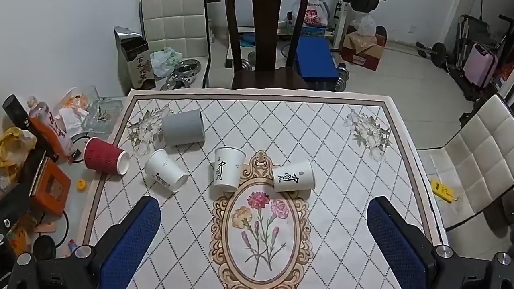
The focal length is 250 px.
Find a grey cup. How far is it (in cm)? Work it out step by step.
Pixel: (181, 127)
Edges: (180, 112), (185, 143)
Size in pixels = √((185 − 180)² + (143 − 112)²) = 31 px
True size ≈ 8.1 cm
Distance = focal length × true size / size in pixels = 250 × 8.1 / 31 = 65.3 cm
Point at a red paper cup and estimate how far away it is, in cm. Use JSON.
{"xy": [105, 158], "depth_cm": 52.8}
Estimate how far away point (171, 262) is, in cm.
44.4
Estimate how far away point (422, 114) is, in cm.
183.9
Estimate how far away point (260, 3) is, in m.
1.159
